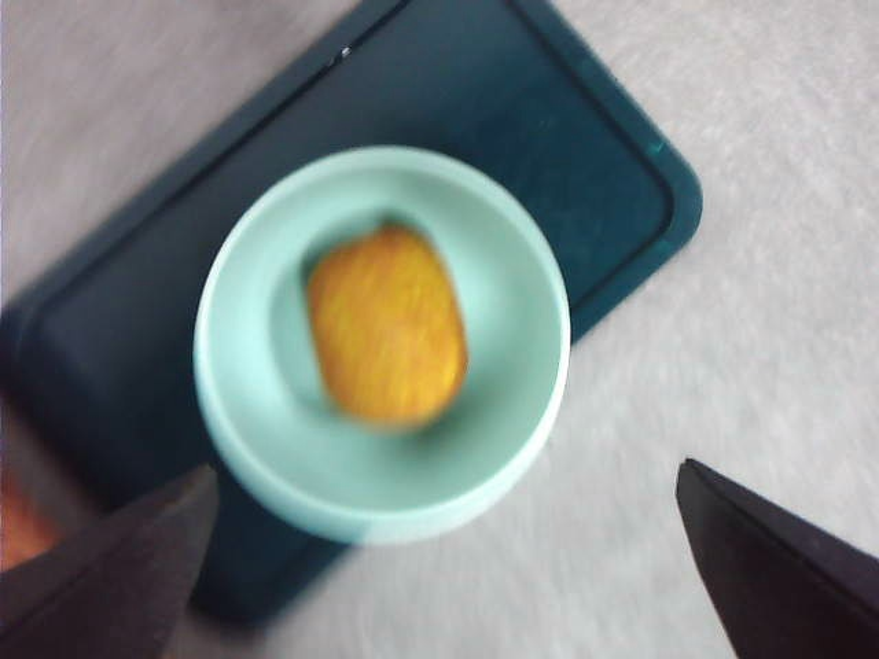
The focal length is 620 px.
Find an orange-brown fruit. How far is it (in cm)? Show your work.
Location: (385, 343)
Edges: (366, 233), (408, 426)
Apparent span = sqrt((408 - 366)^2 + (426 - 233)^2) = 198 px
Physical span ≈ 7.2 cm
Depth = focal length * physical span / apparent span = 620 * 7.2 / 198 = 22.5 cm
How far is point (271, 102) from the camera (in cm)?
26.2
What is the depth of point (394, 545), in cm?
26.0
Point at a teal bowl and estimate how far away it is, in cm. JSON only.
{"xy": [263, 453], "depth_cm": 21.1}
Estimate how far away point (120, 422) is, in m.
0.253
